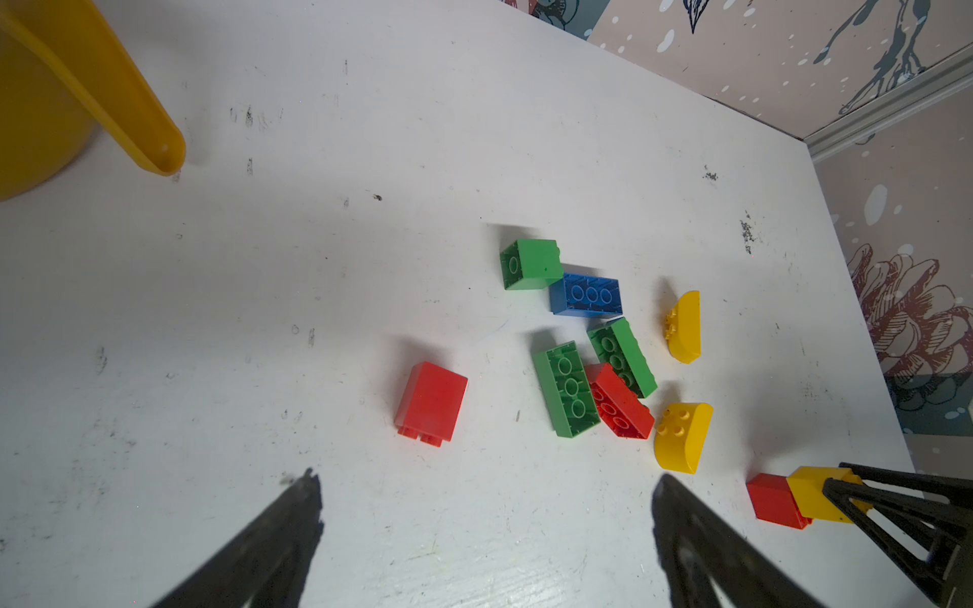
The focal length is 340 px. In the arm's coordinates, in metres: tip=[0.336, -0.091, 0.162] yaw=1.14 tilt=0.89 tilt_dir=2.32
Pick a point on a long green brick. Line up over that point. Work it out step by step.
Long green brick: at (613, 340)
Spot straight below the gripper: (387, 453)
Offset right in the image: about 0.180 m
Offset up in the image: about 0.080 m
Image right, in the arm's axes = (cos(yaw), sin(yaw)) = (cos(1.14), sin(1.14)) = (0.418, 0.909)
Image up, in the arm's axes = (-sin(yaw), cos(yaw)) = (-0.909, 0.418)
Move = offset right * image right + offset up * image up = 0.180 * (0.418, 0.909) + 0.080 * (-0.909, 0.418) = (0.003, 0.197) m
Target = tip + move = (0.336, -0.091) + (0.003, 0.197) = (0.339, 0.106) m
Length of the move = sqrt(0.003^2 + 0.197^2) = 0.197 m
Lined up before moving (within 0.02 m)? 0.197 >= 0.02, so no
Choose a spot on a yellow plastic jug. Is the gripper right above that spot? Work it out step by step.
Yellow plastic jug: at (79, 93)
Spot straight below the gripper: (387, 453)
Offset right in the image: about -0.146 m
Offset up in the image: about 0.130 m
Image right, in the arm's axes = (cos(yaw), sin(yaw)) = (cos(1.14), sin(1.14)) = (0.418, 0.909)
Image up, in the arm's axes = (-sin(yaw), cos(yaw)) = (-0.909, 0.418)
Move = offset right * image right + offset up * image up = -0.146 * (0.418, 0.909) + 0.130 * (-0.909, 0.418) = (-0.179, -0.078) m
Target = tip + move = (0.336, -0.091) + (-0.179, -0.078) = (0.157, -0.169) m
Length of the move = sqrt((-0.179)^2 + (-0.078)^2) = 0.195 m
Lined up (within 0.02 m)? 0.195 >= 0.02, so no
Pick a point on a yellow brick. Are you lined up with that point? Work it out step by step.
Yellow brick: at (680, 431)
Spot straight below the gripper: (387, 453)
Offset right in the image: about 0.246 m
Offset up in the image: about 0.011 m
Image right, in the arm's axes = (cos(yaw), sin(yaw)) = (cos(1.14), sin(1.14)) = (0.418, 0.909)
Image up, in the arm's axes = (-sin(yaw), cos(yaw)) = (-0.909, 0.418)
Move = offset right * image right + offset up * image up = 0.246 * (0.418, 0.909) + 0.011 * (-0.909, 0.418) = (0.093, 0.228) m
Target = tip + move = (0.336, -0.091) + (0.093, 0.228) = (0.429, 0.137) m
Length of the move = sqrt(0.093^2 + 0.228^2) = 0.246 m
Lined up (within 0.02 m)? 0.246 >= 0.02, so no
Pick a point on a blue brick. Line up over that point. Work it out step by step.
Blue brick: at (583, 296)
Spot straight below the gripper: (387, 453)
Offset right in the image: about 0.151 m
Offset up in the image: about 0.115 m
Image right, in the arm's axes = (cos(yaw), sin(yaw)) = (cos(1.14), sin(1.14)) = (0.418, 0.909)
Image up, in the arm's axes = (-sin(yaw), cos(yaw)) = (-0.909, 0.418)
Move = offset right * image right + offset up * image up = 0.151 * (0.418, 0.909) + 0.115 * (-0.909, 0.418) = (-0.041, 0.185) m
Target = tip + move = (0.336, -0.091) + (-0.041, 0.185) = (0.295, 0.094) m
Length of the move = sqrt((-0.041)^2 + 0.185^2) = 0.189 m
Lined up before moving (within 0.02 m)? 0.189 >= 0.02, so no
